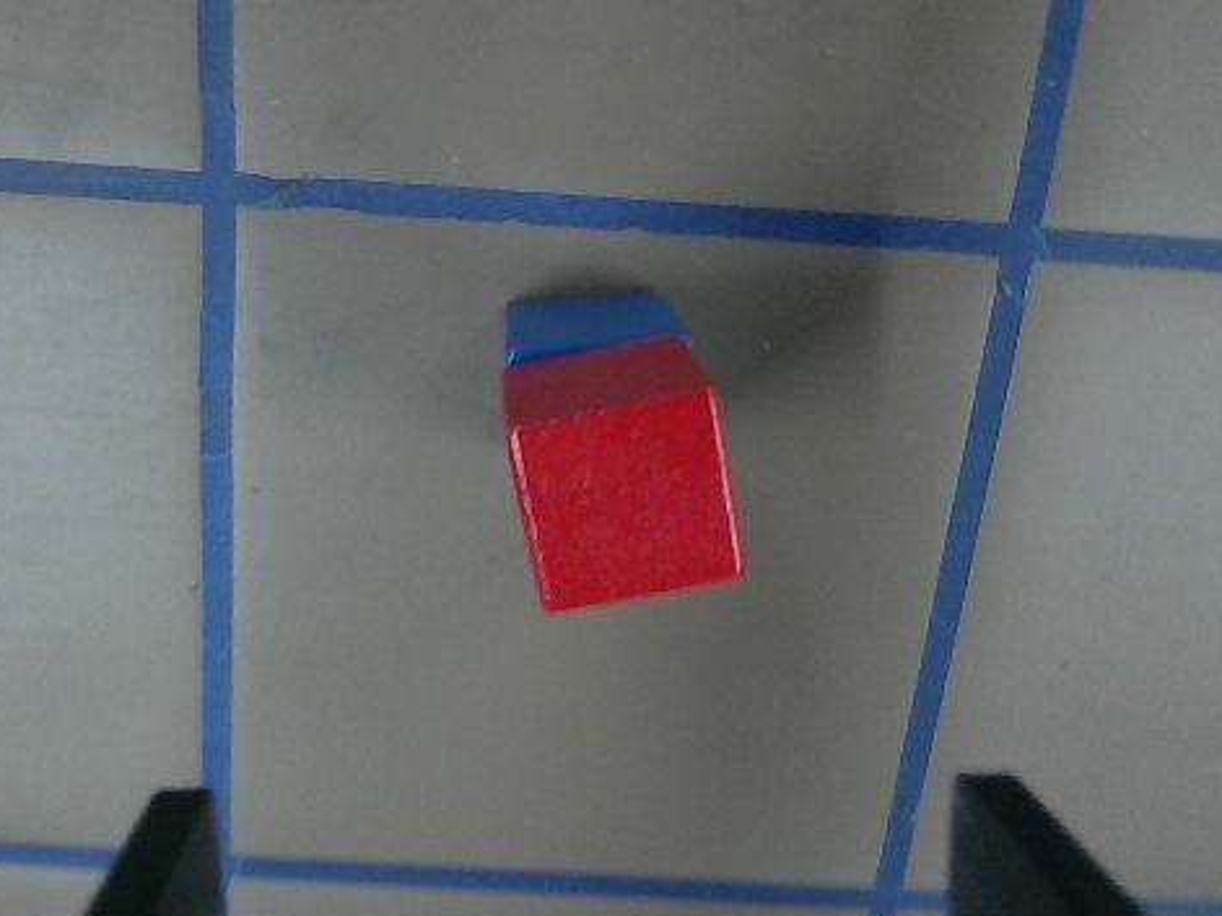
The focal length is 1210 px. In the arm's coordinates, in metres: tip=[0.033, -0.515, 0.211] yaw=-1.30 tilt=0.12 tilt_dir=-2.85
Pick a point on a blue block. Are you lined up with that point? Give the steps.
Blue block: at (566, 323)
Going straight down, the gripper lands at: (537, 500)
Gap right in the image ~ 0.011 m
Gap up in the image ~ 0.030 m
Image right, in the arm's axes = (cos(yaw), sin(yaw)) = (cos(-1.30), sin(-1.30)) = (0.267, -0.964)
Image up, in the arm's axes = (-sin(yaw), cos(yaw)) = (0.964, 0.267)
Move = gap right * image right + gap up * image up = 0.011 * (0.267, -0.964) + 0.030 * (0.964, 0.267) = (0.032, -0.003) m
New position = tip + move = (0.033, -0.515) + (0.032, -0.003) = (0.065, -0.518) m
Distance to move = sqrt(0.032**2 + (-0.003)**2) = 0.032 m
Lined up (within 0.02 m)? 0.032 >= 0.02, so no
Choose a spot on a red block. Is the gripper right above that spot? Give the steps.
Red block: at (613, 426)
Going straight down, the gripper lands at: (537, 500)
Gap right in the image ~ 0.018 m
Gap up in the image ~ 0.018 m
Image right, in the arm's axes = (cos(yaw), sin(yaw)) = (cos(-1.30), sin(-1.30)) = (0.267, -0.964)
Image up, in the arm's axes = (-sin(yaw), cos(yaw)) = (0.964, 0.267)
Move = gap right * image right + gap up * image up = 0.018 * (0.267, -0.964) + 0.018 * (0.964, 0.267) = (0.022, -0.013) m
New position = tip + move = (0.033, -0.515) + (0.022, -0.013) = (0.055, -0.528) m
Distance to move = sqrt(0.022**2 + (-0.013)**2) = 0.026 m
Lined up (within 0.02 m)? 0.026 >= 0.02, so no
